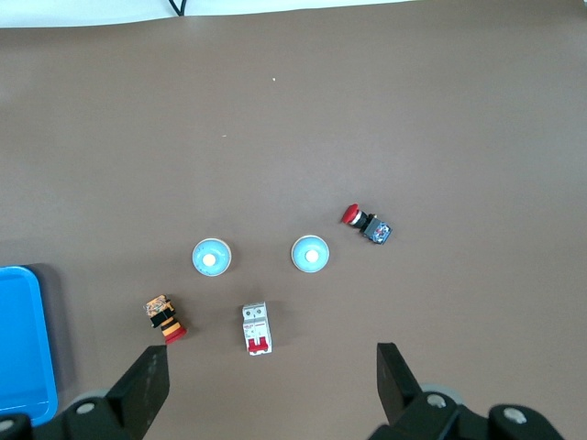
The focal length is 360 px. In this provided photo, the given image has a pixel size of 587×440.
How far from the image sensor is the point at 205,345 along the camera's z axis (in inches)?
23.98

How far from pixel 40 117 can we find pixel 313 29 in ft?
1.57

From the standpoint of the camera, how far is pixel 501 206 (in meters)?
0.63

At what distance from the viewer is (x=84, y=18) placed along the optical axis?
581 millimetres

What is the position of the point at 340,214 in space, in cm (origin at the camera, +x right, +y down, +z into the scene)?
(7.8, -1.3, 61.6)

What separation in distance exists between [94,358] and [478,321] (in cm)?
67.4

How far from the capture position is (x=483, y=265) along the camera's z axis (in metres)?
0.63

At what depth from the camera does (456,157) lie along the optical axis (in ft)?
2.04

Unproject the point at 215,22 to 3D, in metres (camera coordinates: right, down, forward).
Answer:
(-0.134, -0.336, 0.594)

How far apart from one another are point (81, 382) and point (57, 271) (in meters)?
0.19

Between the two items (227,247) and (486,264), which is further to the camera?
(486,264)

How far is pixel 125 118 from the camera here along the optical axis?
0.59 meters

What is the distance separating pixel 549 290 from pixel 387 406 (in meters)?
0.66

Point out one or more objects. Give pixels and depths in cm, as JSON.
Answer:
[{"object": "breaker", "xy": [255, 328], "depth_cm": 54.9}]

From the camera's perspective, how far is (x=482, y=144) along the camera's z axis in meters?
0.62

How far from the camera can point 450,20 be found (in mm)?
613
